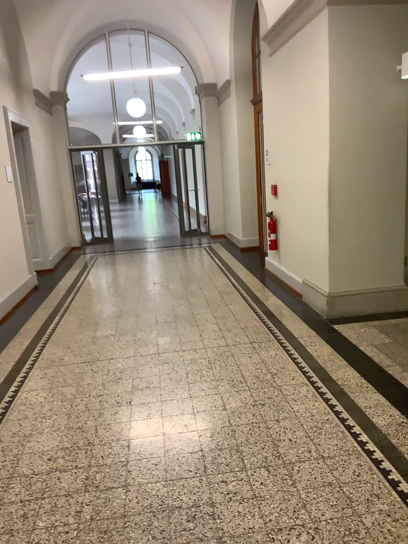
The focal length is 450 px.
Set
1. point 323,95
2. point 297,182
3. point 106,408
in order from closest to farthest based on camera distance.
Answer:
1. point 106,408
2. point 323,95
3. point 297,182

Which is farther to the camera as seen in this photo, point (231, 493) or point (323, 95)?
point (323, 95)

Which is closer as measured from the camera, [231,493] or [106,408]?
[231,493]

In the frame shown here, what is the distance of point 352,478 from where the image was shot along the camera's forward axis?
2.16 metres

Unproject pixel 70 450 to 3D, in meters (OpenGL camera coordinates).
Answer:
(-0.76, -1.01, -2.54)

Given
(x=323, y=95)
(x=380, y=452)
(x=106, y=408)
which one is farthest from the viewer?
(x=323, y=95)

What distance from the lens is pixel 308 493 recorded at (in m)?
2.09

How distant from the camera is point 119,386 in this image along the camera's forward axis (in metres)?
3.26

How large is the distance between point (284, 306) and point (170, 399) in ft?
7.05

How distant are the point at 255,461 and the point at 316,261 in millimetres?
2682

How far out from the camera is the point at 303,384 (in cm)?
310

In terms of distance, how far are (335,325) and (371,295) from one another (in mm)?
534

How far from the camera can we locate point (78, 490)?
2.21 meters

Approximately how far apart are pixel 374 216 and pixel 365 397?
6.67ft

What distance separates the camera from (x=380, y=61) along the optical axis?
402 centimetres

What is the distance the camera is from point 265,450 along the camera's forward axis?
2.41 metres

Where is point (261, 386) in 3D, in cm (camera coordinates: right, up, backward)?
(39, -80, -311)

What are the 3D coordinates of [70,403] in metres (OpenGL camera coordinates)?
(-0.91, -0.90, -3.05)

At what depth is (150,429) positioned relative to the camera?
269 centimetres

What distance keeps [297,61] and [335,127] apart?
3.13 feet

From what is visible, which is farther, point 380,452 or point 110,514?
point 380,452

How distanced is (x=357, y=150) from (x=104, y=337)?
2910 mm

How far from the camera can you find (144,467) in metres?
2.35
